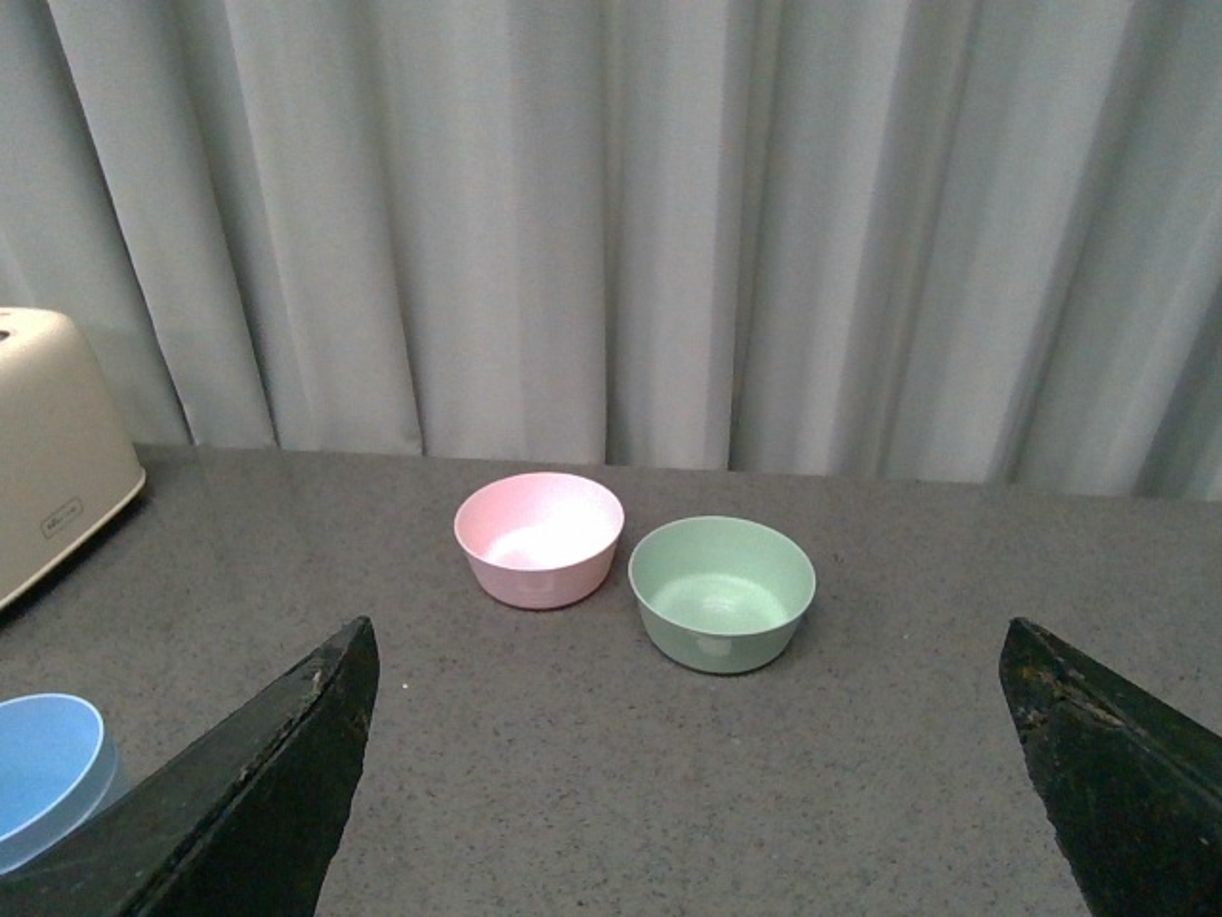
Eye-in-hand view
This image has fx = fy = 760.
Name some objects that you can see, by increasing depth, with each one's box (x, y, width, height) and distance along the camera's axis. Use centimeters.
- blue bowl: [0, 693, 128, 182]; 34.6 cm
- green bowl: [628, 516, 187, 158]; 53.0 cm
- cream toaster: [0, 306, 145, 303]; 55.4 cm
- pink bowl: [454, 472, 170, 137]; 59.0 cm
- gray curtain: [0, 0, 1222, 499]; 61.5 cm

